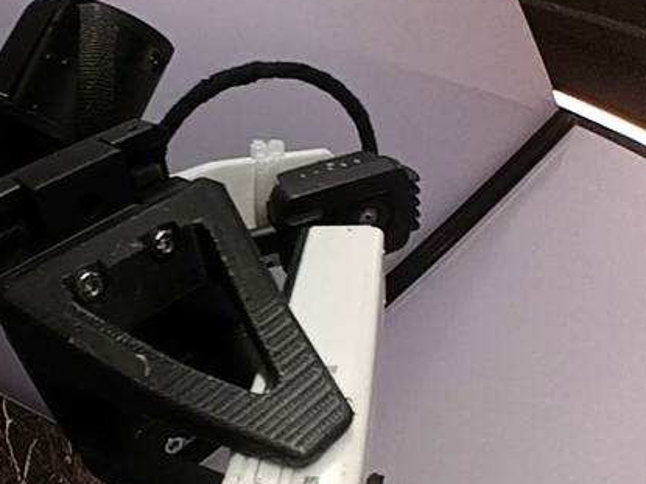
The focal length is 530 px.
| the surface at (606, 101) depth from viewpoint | 241.5 cm |
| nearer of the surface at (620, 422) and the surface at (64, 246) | the surface at (64, 246) |
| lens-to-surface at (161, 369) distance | 9.7 cm |
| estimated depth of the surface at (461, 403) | 70.7 cm |
